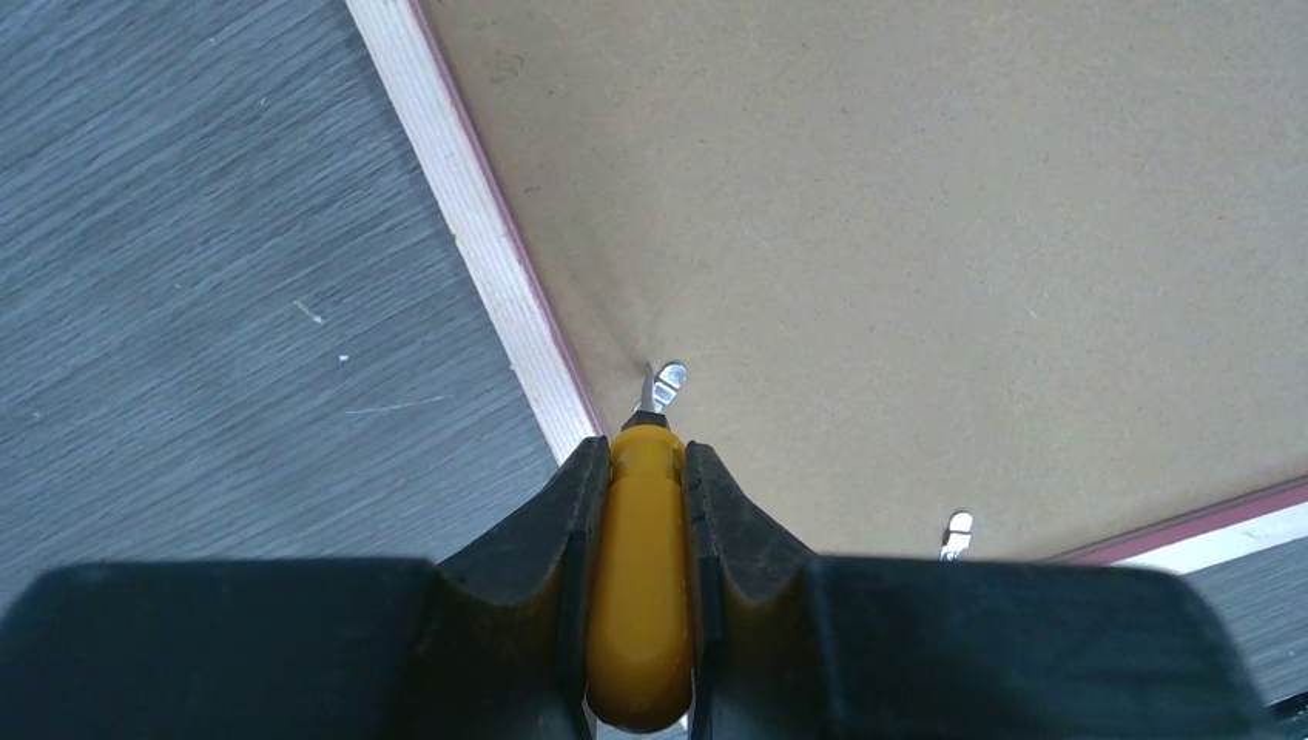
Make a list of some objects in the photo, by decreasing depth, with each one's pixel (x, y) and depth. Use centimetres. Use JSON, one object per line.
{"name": "small metal clip", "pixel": [957, 538], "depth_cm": 24.2}
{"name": "small metal clip", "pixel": [660, 390], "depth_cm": 22.1}

